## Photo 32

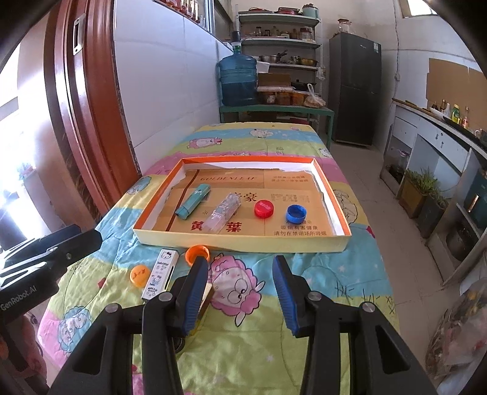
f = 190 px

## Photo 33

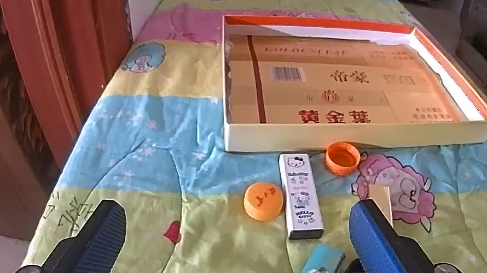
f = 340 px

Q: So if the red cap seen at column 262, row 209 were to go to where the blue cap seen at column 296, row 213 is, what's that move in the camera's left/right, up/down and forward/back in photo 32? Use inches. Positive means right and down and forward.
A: [2.1, 0.2, 0.1]
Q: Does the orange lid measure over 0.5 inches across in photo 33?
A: Yes.
